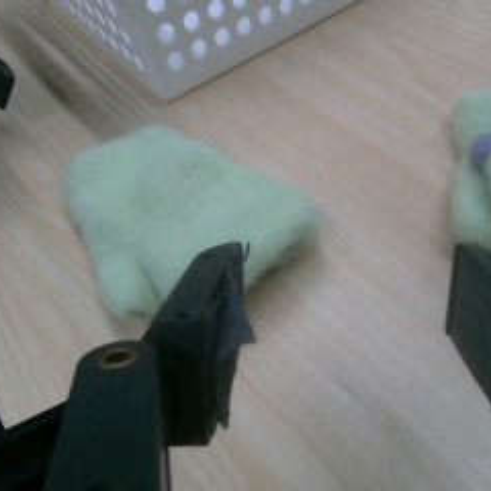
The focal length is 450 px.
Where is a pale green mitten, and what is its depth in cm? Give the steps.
Position in the image: (164, 199)
Endpoints: (89, 247), (271, 179)
Size in the image = √((271 - 89)² + (247 - 179)²) = 194 px
Real size ≈ 7.9 cm
Distance = focal length · real size / size in the image = 450 · 7.9 / 194 = 18.3 cm
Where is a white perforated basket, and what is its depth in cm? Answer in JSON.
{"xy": [179, 39], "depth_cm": 22.4}
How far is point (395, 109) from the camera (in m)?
0.229
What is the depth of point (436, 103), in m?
0.229
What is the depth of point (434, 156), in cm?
20.8
